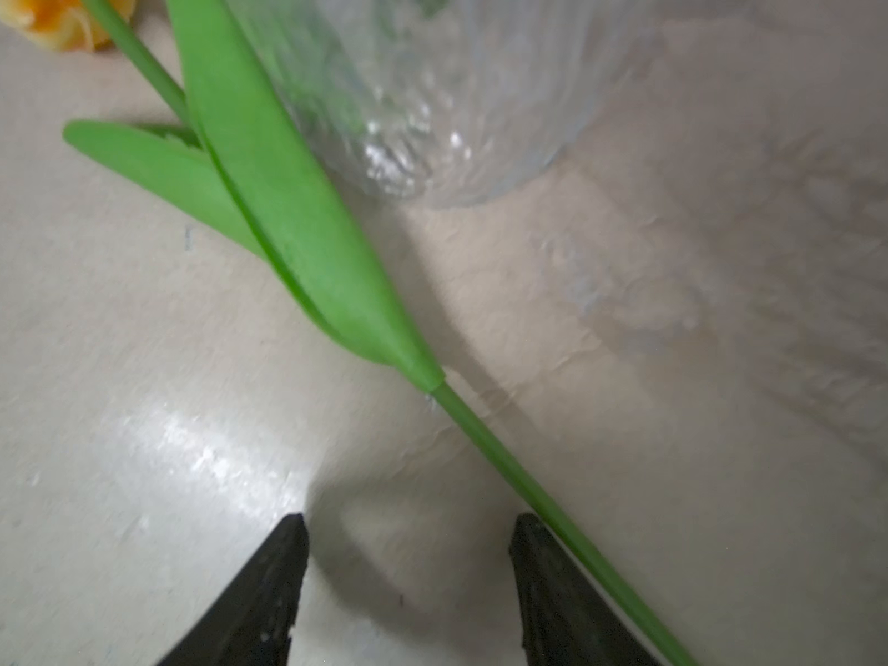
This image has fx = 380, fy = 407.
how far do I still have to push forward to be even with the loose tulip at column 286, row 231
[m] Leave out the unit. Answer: 0.022
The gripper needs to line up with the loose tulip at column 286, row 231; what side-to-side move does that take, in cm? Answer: 2.6 to the left
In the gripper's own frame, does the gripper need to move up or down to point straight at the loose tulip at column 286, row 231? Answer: up
